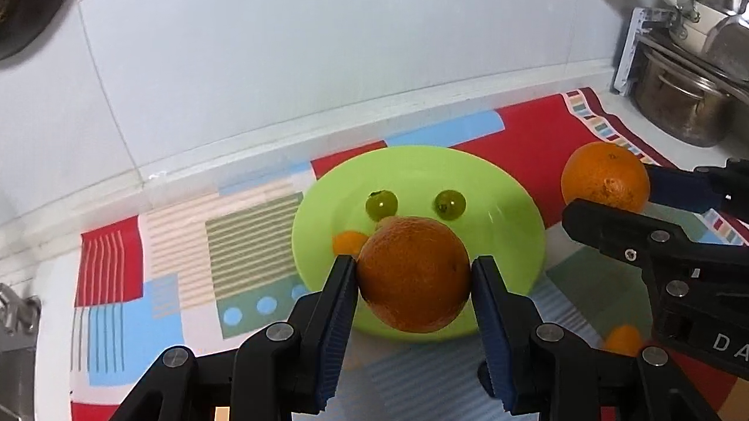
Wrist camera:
<question>Is the green plate nearer the camera than the small orange fruit @ (413, 266), or is it the reverse?</question>
<answer>the small orange fruit</answer>
